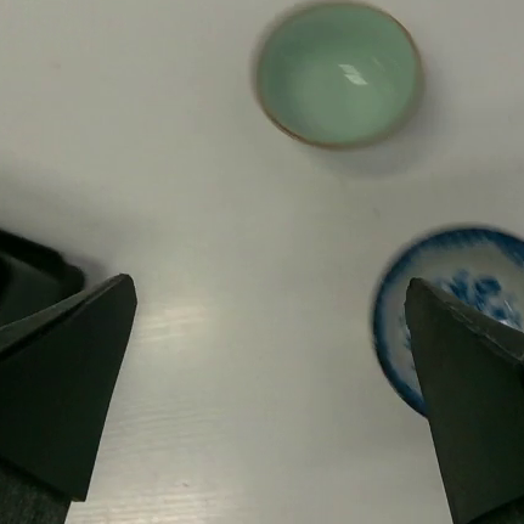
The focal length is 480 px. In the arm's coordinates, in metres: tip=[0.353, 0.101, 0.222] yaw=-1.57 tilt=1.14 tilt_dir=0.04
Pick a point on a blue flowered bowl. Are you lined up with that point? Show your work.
Blue flowered bowl: pixel (491, 269)
Where the gripper would land if lowered straight down: (304, 328)
Gap right in the picture: about 0.124 m
Gap up in the picture: about 0.035 m
Picture right, in the arm's axes = (cos(yaw), sin(yaw)) = (cos(-1.57), sin(-1.57)) = (0.001, -1.000)
Picture up, in the arm's axes = (-sin(yaw), cos(yaw)) = (1.000, 0.001)
Move = gap right * picture right + gap up * picture up = 0.124 * (0.001, -1.000) + 0.035 * (1.000, 0.001) = (0.035, -0.124) m
Goal = tip + move = (0.353, 0.101) + (0.035, -0.124) = (0.388, -0.023) m
Length of the move = sqrt(0.035^2 + (-0.124)^2) = 0.129 m
Lined up (within 0.02 m)? 0.129 >= 0.02, so no
